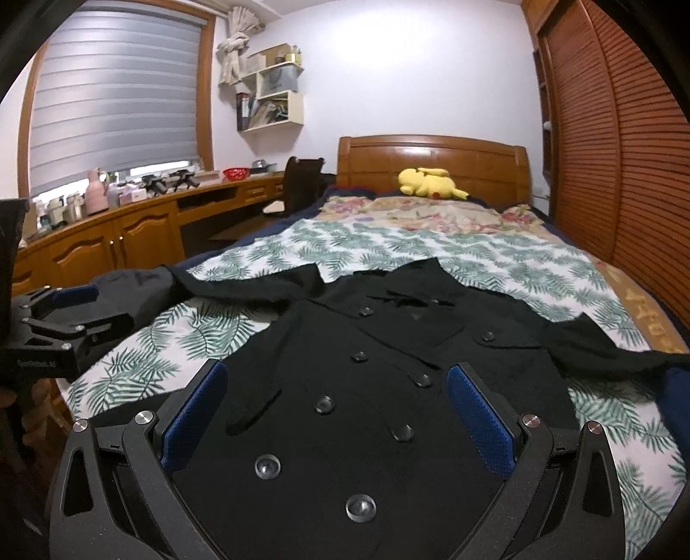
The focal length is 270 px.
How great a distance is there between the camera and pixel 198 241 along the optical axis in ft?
4.592

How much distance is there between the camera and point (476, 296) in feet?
1.530

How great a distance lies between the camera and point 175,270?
1.701 ft

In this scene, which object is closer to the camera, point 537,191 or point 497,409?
point 497,409

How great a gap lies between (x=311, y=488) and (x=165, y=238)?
1324 mm

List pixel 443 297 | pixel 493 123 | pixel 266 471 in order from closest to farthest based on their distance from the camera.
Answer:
1. pixel 266 471
2. pixel 443 297
3. pixel 493 123

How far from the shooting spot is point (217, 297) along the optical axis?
0.467 metres

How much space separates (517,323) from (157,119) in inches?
83.76

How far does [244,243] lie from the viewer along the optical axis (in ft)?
3.143

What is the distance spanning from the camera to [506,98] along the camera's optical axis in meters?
1.299

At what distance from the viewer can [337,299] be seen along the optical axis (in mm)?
488

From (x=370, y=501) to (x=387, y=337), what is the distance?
255 millimetres

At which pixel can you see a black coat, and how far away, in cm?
(380, 388), 29.4 cm

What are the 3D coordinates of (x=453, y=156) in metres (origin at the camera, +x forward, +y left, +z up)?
(1.594, -0.822, 0.916)

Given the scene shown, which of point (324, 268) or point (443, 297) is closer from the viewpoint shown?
point (443, 297)

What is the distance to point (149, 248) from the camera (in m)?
1.035

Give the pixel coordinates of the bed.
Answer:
[453,254]

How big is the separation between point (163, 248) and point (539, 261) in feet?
5.073

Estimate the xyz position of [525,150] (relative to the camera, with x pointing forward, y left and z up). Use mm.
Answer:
(1399, -1378, 998)
